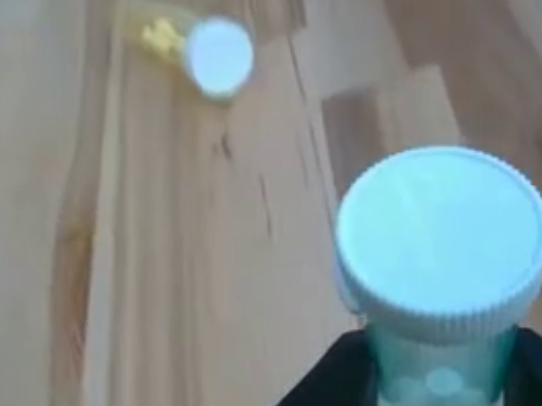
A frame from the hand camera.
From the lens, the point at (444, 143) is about 21.3cm away.
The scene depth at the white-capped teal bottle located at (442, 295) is 7.3cm.
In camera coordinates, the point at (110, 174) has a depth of 26.2cm.
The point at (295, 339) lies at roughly 19.2cm from the camera.
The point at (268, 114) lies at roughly 25.0cm from the camera.
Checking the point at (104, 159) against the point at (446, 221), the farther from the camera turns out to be the point at (104, 159).
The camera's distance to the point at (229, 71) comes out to 26.0cm.
